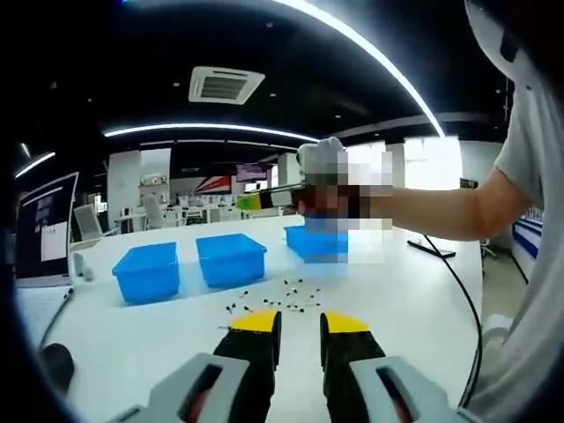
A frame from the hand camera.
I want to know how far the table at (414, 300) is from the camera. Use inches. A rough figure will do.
That's 9 inches.
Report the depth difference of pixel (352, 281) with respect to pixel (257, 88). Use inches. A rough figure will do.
I'd say -75 inches.
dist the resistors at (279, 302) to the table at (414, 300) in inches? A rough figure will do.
Estimated: 8 inches.
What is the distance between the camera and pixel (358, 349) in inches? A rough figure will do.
Its depth is about 3 inches.
